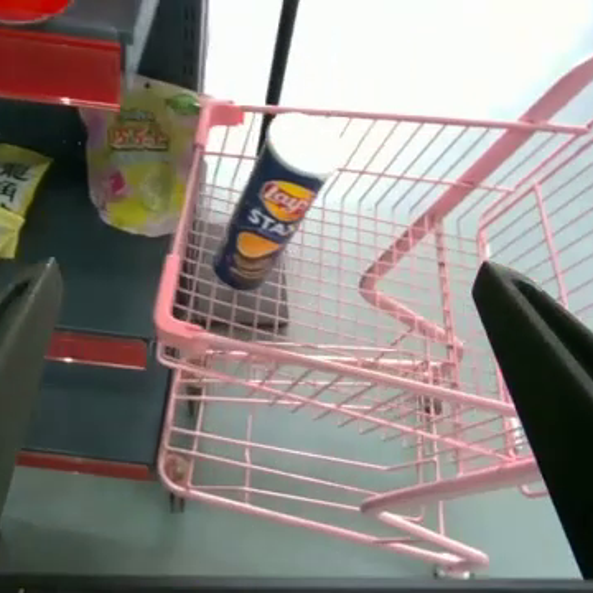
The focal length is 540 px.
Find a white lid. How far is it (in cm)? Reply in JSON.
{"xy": [300, 139], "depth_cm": 46.5}
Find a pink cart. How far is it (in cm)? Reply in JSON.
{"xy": [279, 443], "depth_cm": 113.9}
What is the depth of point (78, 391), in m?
1.030
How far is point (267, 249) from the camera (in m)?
0.546
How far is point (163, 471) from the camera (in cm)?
96.3
